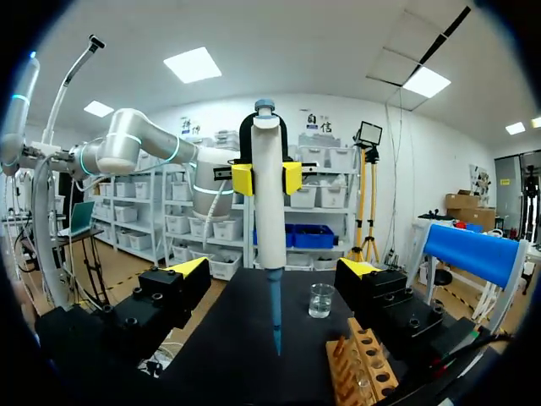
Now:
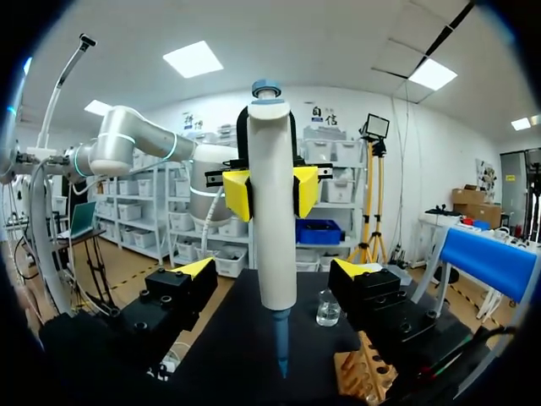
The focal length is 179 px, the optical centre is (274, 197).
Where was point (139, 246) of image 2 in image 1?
[134, 248]
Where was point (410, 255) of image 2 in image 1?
[403, 259]
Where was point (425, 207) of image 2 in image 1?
[418, 212]
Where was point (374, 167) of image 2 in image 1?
[367, 173]
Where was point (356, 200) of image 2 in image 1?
[349, 206]
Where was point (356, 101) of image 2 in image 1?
[350, 109]
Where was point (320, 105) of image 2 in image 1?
[315, 112]
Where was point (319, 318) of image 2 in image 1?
[311, 311]
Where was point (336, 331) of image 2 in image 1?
[327, 322]
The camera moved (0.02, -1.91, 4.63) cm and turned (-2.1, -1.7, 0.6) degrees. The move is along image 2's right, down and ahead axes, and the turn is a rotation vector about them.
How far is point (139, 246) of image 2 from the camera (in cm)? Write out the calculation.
Same point in image 1: (134, 248)
Lens distortion: too large to triangulate
Estimated depth ≈ 221.2 cm
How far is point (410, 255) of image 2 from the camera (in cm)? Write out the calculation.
Same point in image 1: (403, 259)
Lens distortion: too large to triangulate
Estimated depth ≈ 212.7 cm
